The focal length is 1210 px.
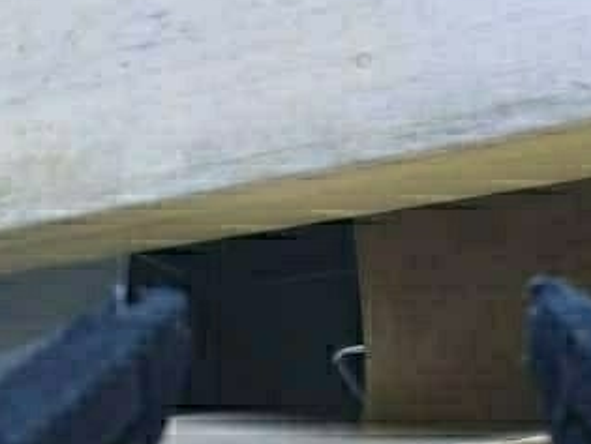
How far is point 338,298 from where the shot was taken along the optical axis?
4.756 ft

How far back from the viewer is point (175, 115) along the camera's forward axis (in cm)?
66.4

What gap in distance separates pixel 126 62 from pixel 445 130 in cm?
20.7

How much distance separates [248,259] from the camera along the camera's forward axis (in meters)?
1.519

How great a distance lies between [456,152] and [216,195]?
0.465 ft

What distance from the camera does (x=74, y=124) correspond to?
2.306 feet

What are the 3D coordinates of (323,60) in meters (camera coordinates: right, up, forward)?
(0.014, 0.082, 0.618)

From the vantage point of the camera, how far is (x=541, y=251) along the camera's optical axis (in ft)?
2.908

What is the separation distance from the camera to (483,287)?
2.950 ft

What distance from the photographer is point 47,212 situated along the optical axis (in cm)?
70.3

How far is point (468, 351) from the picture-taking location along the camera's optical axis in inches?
35.08

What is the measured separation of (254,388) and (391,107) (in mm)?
910

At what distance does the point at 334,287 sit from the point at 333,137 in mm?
857

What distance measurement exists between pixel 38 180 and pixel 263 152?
0.503ft

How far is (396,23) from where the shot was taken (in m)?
0.599

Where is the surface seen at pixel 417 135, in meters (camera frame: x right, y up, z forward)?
(0.058, 0.042, 0.582)

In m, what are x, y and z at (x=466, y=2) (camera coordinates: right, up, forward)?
(0.082, 0.106, 0.580)

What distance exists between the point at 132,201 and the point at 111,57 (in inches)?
3.42
